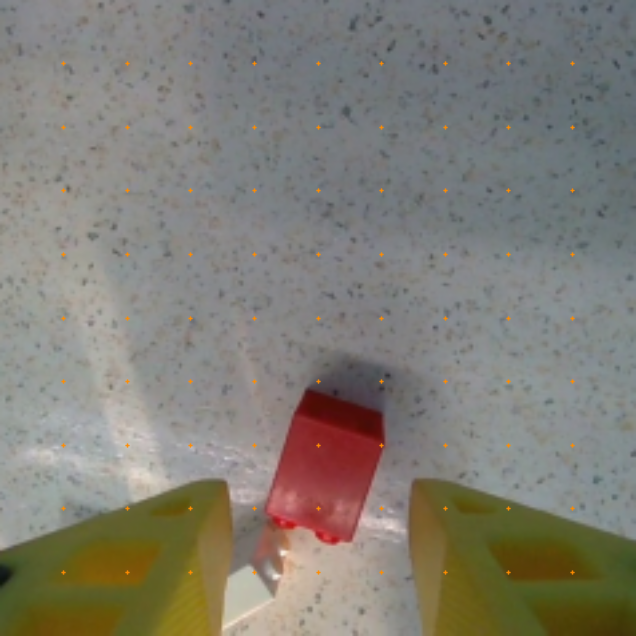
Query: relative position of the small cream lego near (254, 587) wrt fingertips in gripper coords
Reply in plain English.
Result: My fingers reach the small cream lego near (254, 587) once I move 2.2 cm to the left, 10.5 cm down and 6.3 cm forward.
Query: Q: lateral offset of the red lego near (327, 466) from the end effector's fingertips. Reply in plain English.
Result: Relative to the jaws, the side-to-side position of the red lego near (327, 466) is 0.4 cm to the right.
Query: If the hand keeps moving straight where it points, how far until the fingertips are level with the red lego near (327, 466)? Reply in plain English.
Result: To be level with the red lego near (327, 466), the gripper must still advance 7.3 cm.
